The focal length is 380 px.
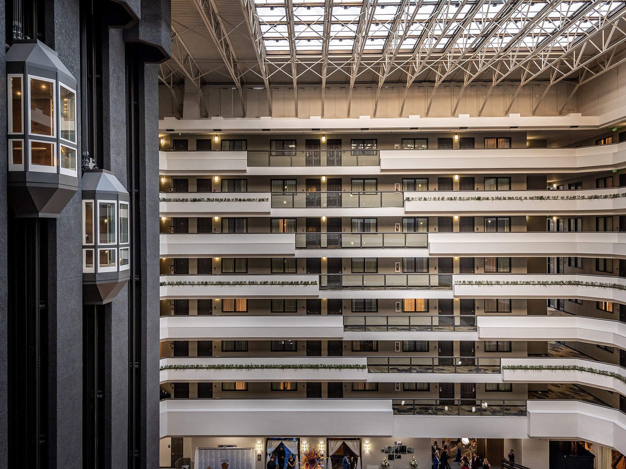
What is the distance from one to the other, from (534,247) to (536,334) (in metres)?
4.49

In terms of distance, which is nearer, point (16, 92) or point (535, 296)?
point (16, 92)

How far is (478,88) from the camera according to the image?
849 inches

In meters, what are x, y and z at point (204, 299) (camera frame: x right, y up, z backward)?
(-6.11, -3.67, -21.24)

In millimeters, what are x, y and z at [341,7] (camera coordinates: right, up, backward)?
(1072, 8710, -14642)

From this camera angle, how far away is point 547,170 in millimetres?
20413

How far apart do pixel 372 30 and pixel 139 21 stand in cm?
1052

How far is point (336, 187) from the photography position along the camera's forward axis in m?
22.0

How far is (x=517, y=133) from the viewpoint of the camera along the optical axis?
21.7m

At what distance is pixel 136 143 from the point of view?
36.9 ft

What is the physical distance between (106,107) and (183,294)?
1217cm

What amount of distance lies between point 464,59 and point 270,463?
72.1 feet

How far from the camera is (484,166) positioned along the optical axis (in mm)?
20344

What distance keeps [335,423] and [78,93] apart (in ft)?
57.6

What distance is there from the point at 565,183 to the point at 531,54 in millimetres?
12726

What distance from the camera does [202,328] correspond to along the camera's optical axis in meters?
19.4

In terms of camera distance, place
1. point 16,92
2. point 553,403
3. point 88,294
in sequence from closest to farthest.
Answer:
point 16,92 < point 88,294 < point 553,403

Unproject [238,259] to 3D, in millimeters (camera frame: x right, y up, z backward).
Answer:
(-4203, -1419, -21481)

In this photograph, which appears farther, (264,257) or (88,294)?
(264,257)

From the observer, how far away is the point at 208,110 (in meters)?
21.4

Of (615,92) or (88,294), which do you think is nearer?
(88,294)

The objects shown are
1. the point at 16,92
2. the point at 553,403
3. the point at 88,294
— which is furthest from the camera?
the point at 553,403

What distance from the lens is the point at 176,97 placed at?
21.0 metres
